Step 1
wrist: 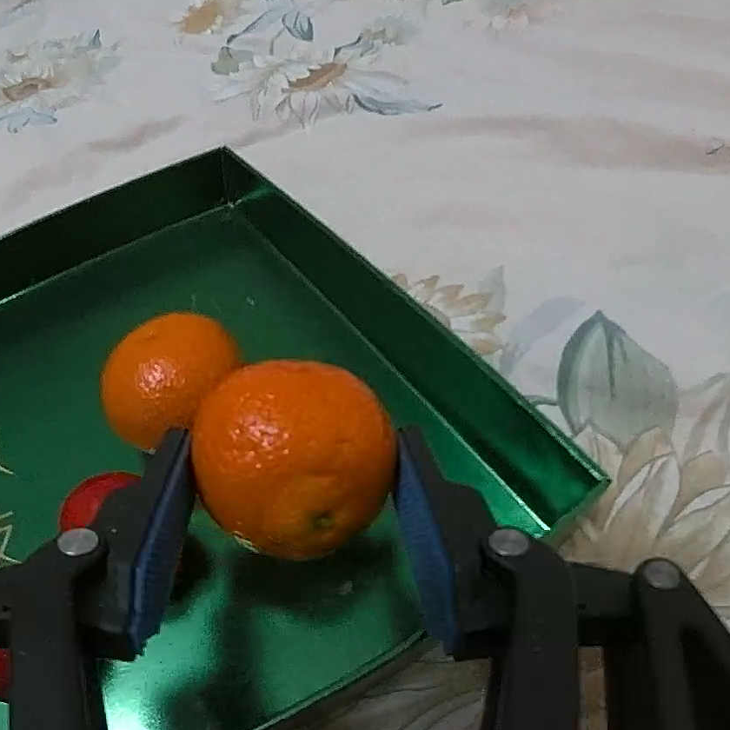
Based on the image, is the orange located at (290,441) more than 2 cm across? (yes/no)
Yes
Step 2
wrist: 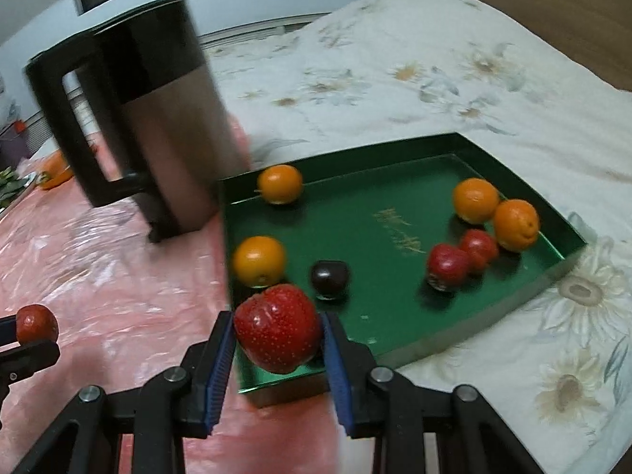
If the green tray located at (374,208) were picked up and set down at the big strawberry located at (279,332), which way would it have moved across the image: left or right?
Left
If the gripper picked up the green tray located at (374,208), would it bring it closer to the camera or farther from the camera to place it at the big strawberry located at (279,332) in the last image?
Closer
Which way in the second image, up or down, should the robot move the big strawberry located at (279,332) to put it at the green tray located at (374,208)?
Up
